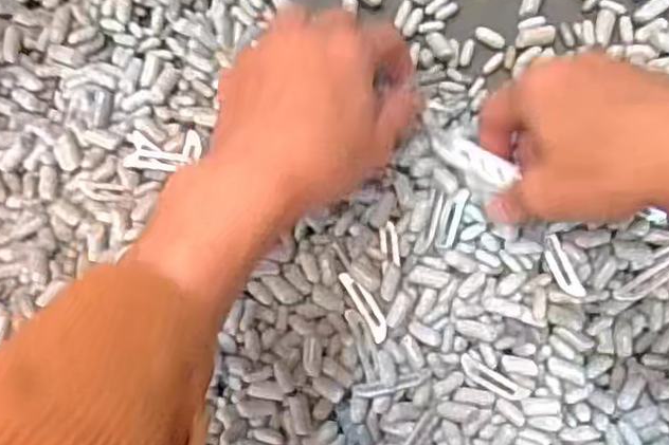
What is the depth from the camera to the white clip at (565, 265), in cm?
38.0
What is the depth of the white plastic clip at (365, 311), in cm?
38.4
